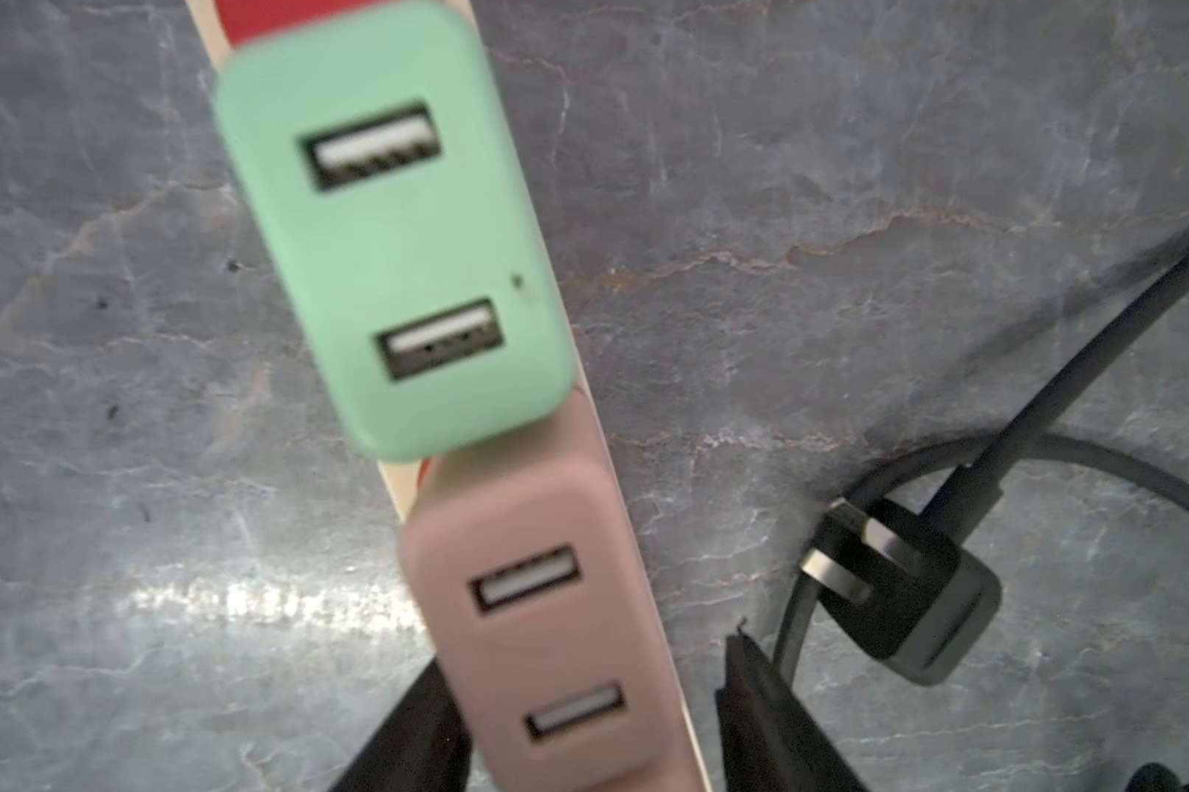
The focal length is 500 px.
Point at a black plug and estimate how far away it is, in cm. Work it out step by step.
Pixel: (912, 596)
Opposite edges: (854, 641), (935, 528)
Apparent span = √((935 - 854)² + (641 - 528)²) = 139 px
Real span ≈ 3.4 cm
Distance = focal length · real span / apparent span = 500 · 3.4 / 139 = 12.2 cm
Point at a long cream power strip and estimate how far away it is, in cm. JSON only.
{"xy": [676, 772], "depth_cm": 6.5}
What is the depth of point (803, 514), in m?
0.150
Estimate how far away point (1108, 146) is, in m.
0.142
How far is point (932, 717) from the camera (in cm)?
17.0
